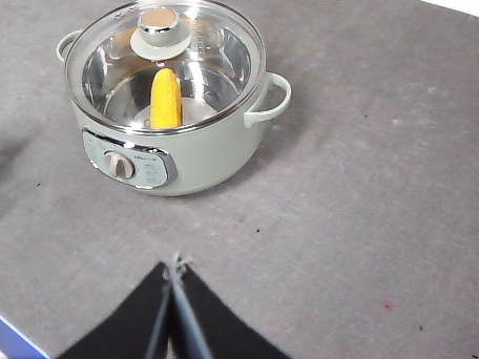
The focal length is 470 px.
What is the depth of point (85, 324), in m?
0.521
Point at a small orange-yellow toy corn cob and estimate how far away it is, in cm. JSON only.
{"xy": [165, 100], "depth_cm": 59.8}
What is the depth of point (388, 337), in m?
0.483
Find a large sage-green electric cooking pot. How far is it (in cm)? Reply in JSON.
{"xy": [179, 155], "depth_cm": 51.7}
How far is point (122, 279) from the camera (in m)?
0.548
